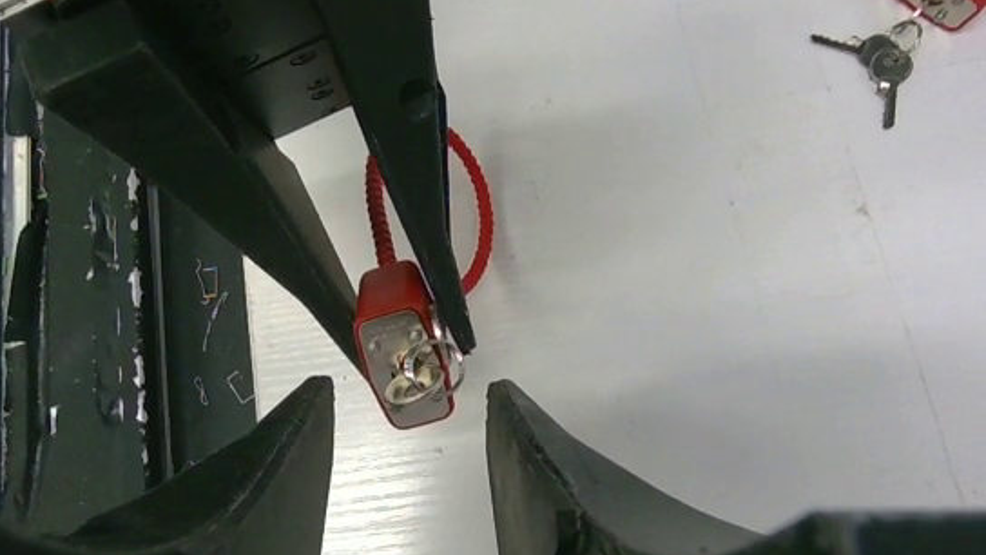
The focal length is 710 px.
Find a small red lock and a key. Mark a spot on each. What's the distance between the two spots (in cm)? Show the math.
Small red lock: at (408, 356), depth ≈ 16.5 cm
Key: at (890, 66), depth ≈ 27.1 cm
Offset in the image plane ≈ 21.3 cm
Depth offset = 27.1 − 16.5 = 10.6 cm
Distance = √(offset in the image plane² + depth offset²) = √(21.3² + 10.6²) = 23.8 cm
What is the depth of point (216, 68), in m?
0.150
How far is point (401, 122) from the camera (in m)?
0.148
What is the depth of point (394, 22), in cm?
12.7
